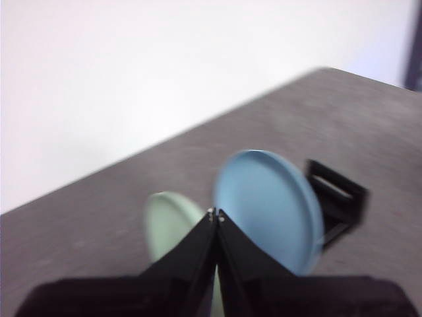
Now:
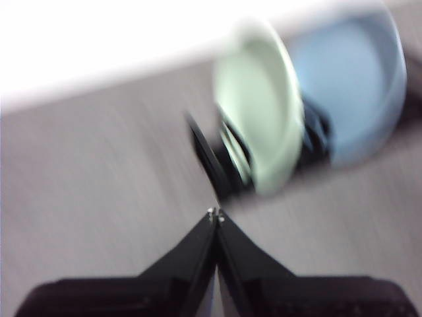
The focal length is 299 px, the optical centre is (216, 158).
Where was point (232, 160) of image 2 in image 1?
hidden
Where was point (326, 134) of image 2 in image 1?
hidden
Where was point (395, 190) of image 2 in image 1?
hidden
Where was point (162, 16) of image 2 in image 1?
[67, 131]
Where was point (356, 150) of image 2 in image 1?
hidden
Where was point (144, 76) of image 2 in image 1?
[57, 192]
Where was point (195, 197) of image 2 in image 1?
out of view
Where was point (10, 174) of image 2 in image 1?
out of view
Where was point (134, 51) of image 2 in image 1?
[41, 169]
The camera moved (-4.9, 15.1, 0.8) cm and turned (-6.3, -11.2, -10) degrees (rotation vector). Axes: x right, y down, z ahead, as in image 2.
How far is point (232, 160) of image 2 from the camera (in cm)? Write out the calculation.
Same point in image 1: hidden, so can't triangulate
Depth ~ 47.0 cm
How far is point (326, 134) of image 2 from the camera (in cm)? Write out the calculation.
Same point in image 1: hidden, so can't triangulate
Depth ~ 43.7 cm
